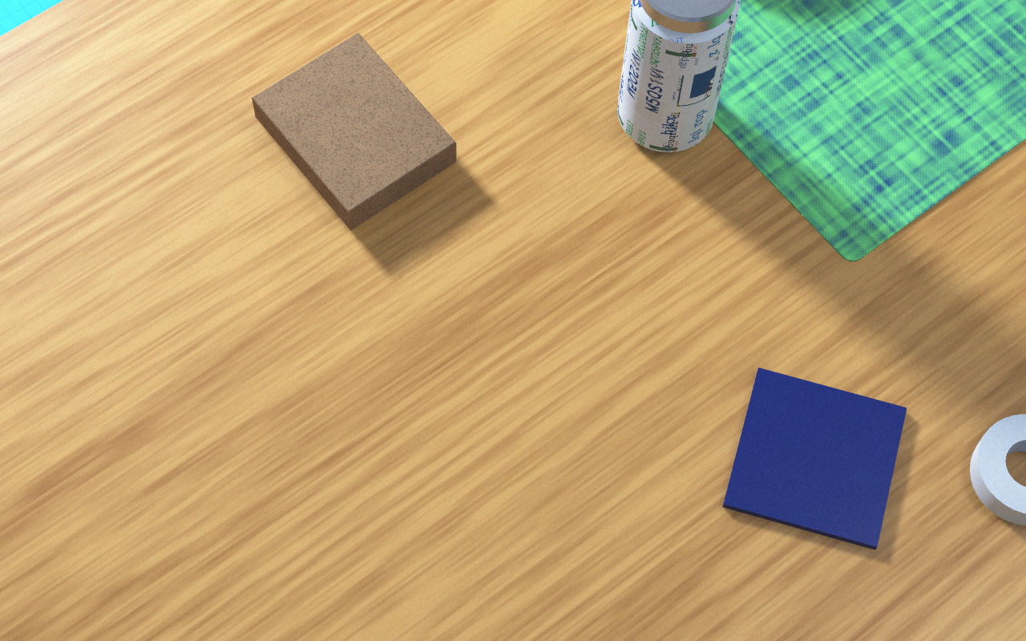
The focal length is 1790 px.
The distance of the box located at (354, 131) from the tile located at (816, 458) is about 368 millimeters.
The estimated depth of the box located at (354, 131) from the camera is 1182 millimeters.
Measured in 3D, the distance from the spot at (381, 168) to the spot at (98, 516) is 286 millimeters.
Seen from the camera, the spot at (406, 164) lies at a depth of 1172 millimeters.
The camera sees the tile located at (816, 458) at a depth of 1109 millimeters.
